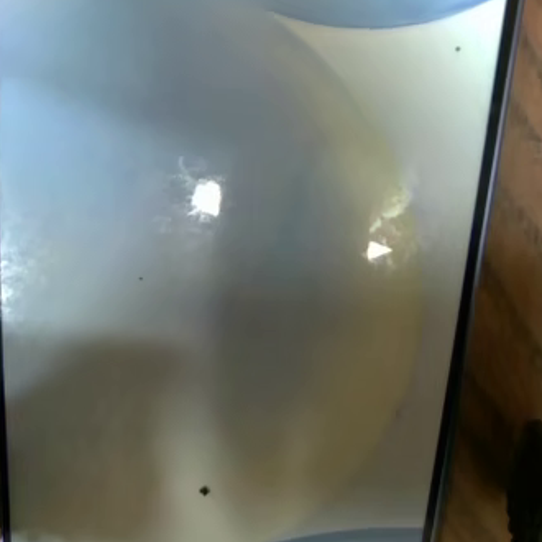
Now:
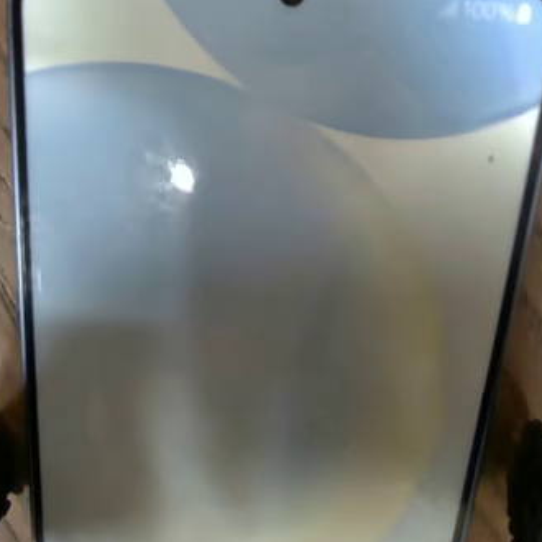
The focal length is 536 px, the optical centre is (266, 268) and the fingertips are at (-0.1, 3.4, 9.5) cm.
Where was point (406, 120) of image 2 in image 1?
[370, 8]
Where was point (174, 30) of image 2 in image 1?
out of view
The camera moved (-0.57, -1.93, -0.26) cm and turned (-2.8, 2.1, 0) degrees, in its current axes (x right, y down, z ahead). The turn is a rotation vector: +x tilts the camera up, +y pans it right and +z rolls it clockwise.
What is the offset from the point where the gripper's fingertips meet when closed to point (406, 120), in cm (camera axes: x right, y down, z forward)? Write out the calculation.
In image 1: (370, 8)
Lens distortion: small
Corrected for the turn = (370, 8) rotated by (2.8, -2.1, 0) degrees = (352, -23)
Parallax in y = -23 - 120 = -143 px
Pixels from centre = -23 - 268 = -291 px
Depth = (focal length * move down - pixels from centre * move ahead) / parallax = (536 * (-1.93) - (-291) * (-0.26)) / (-143) = (-1034.48 - 75.66) / (-143) = -1110.14 / (-143) = 7.8 cm
Right of the camera = (x - centre x) * depth / focal length = (406 - 266) * 7.8 / 536 = 2.0 cm
Down from the camera = (y - centre y) * depth / focal length = (120 - 268) * 7.8 / 536 = -2.2 cm
From the fingertips = (right, down, depth) - fingertips = (2.0, -2.2, 7.8) - (-0.1, 3.4, 9.5) = (2.1, -5.6, -1.7) cm
Between the fingers? no
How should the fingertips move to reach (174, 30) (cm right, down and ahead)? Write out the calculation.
In image 1: out of view, so can't triangulate
Depth by eye: about 7.7 cm
Right of the camera = (x - centre x) * depth / focal length = (174 - 266) * 7.7 / 536 = -1.3 cm
Down from the camera = (y - centre y) * depth / focal length = (30 - 268) * 7.7 / 536 = -3.4 cm
From the fingertips = (right, down, depth) - fingertips = (-1.3, -3.4, 7.7) - (-0.1, 3.4, 9.5) = (-1.2, -6.8, -1.8) cm
Between the fingers? no
